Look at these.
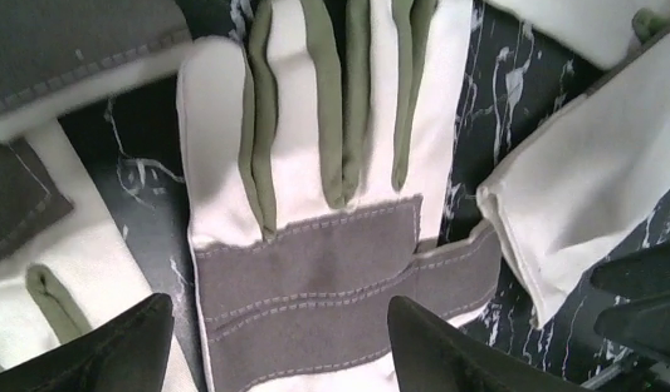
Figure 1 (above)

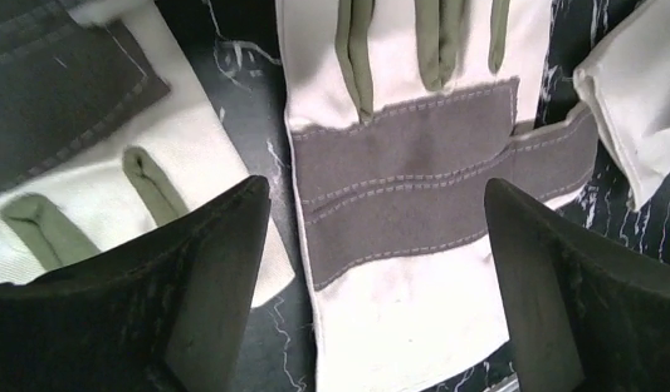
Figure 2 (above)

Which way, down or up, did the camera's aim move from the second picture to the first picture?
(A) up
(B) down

(A) up

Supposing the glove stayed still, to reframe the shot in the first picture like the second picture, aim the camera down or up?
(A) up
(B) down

(B) down

